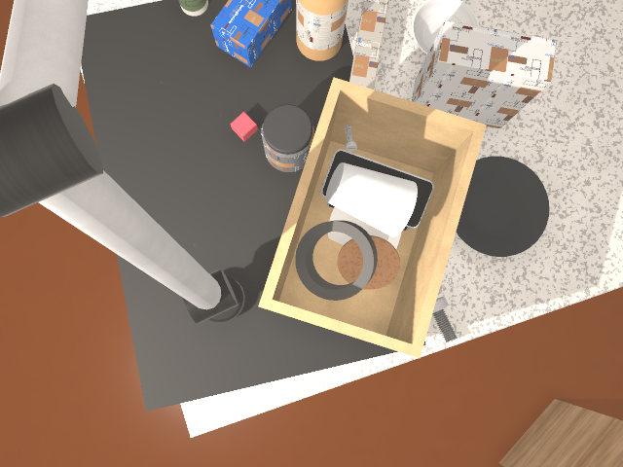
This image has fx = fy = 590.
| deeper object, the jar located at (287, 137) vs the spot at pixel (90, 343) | spot at pixel (90, 343) |
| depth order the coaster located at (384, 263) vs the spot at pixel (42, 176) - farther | coaster located at (384, 263) |
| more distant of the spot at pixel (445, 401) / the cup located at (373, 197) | spot at pixel (445, 401) |
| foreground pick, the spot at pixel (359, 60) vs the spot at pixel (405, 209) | spot at pixel (405, 209) |
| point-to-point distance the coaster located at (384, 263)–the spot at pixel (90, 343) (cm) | 131 |
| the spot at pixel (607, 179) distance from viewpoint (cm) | 96 |
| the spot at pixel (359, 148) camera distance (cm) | 94 |
